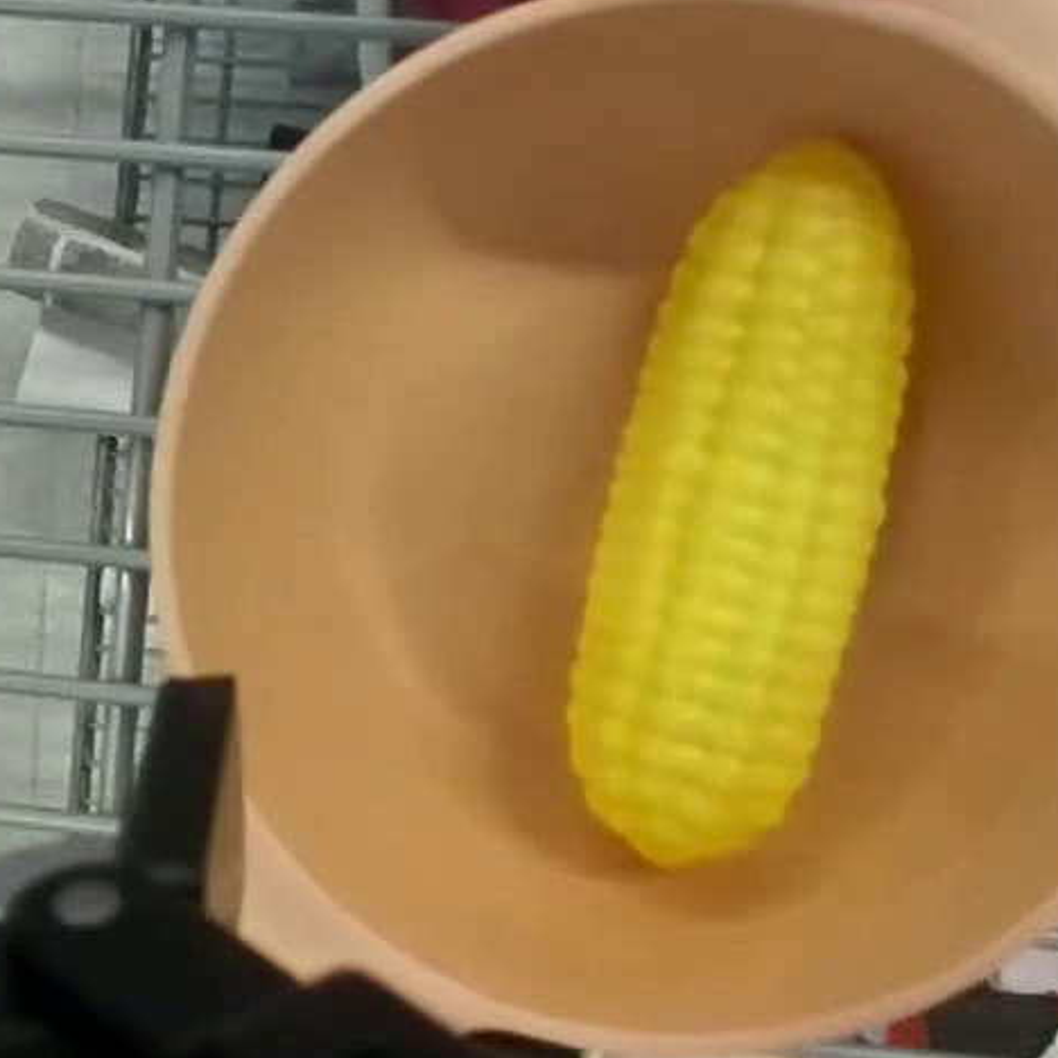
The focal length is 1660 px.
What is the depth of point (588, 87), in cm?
19.8
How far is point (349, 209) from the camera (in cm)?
19.9
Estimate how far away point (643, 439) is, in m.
0.215
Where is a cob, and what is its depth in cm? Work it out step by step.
Location: (760, 428)
Edges: (656, 864), (836, 143)
Apparent size = √((836 - 656)² + (864 - 143)²) = 743 px
Physical size ≈ 9.3 cm
Distance from the camera = focal length · physical size / apparent size = 1660 · 9.3 / 743 = 20.8 cm
